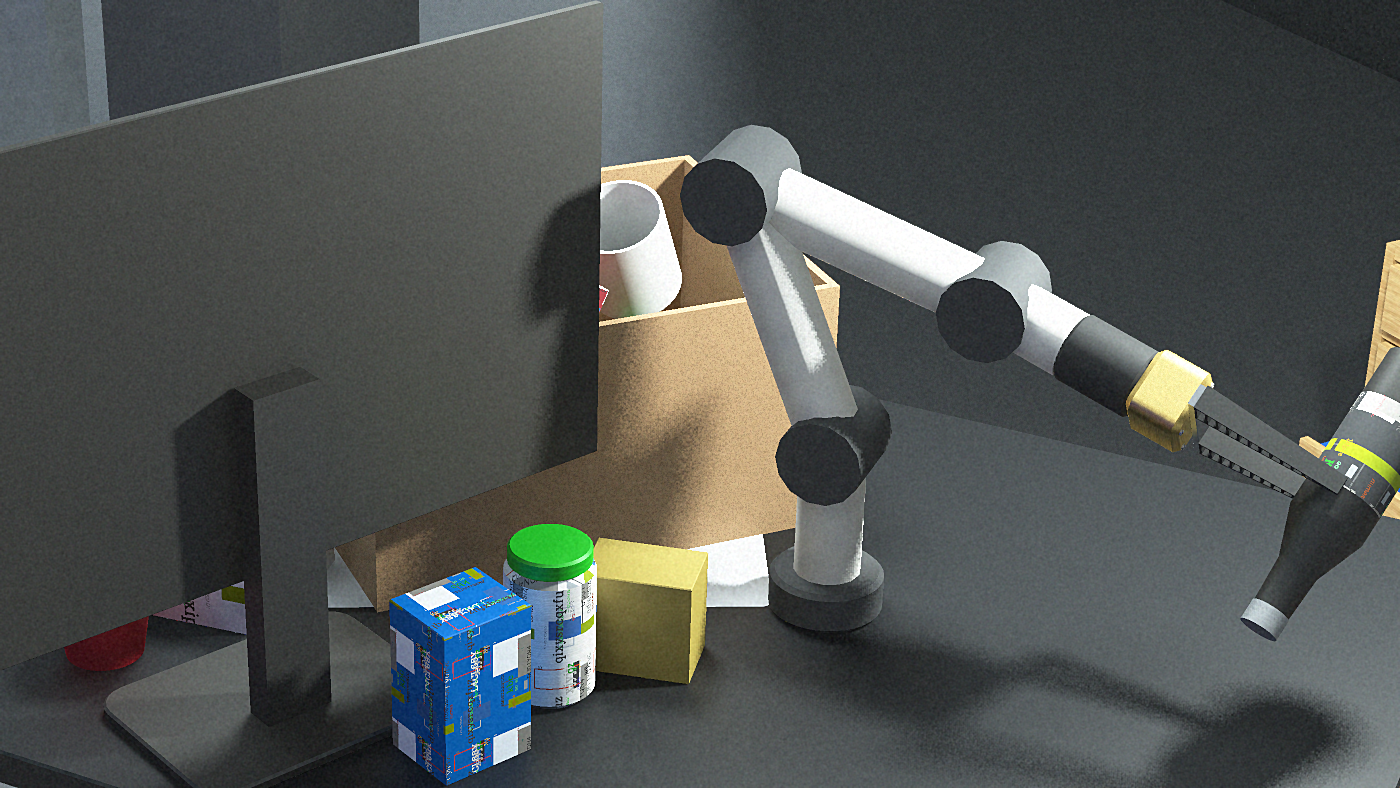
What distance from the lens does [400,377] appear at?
2.064 metres

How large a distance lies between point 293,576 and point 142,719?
0.165 metres

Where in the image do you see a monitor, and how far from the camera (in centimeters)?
[289,363], 199.0 centimeters

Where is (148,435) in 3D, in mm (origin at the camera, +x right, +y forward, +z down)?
(-379, 1931, 29)

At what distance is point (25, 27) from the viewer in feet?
14.788

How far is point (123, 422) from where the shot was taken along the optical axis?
191.3cm

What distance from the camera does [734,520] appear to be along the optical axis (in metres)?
2.346

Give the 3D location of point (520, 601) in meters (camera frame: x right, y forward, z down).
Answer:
(-0.129, 2.016, 0.149)

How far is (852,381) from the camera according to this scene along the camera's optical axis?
416.1 cm

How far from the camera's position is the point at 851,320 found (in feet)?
14.269

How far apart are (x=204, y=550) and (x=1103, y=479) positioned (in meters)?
0.848

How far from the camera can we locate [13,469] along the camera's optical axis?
186.8 centimetres

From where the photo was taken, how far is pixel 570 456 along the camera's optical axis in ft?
7.257

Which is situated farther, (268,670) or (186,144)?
(268,670)

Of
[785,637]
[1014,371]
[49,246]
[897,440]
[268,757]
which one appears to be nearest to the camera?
[49,246]

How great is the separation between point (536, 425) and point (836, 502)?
240 mm

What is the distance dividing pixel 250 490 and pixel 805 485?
443mm

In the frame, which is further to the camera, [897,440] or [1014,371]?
[1014,371]

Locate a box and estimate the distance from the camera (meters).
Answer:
(461, 675), 1.993 meters
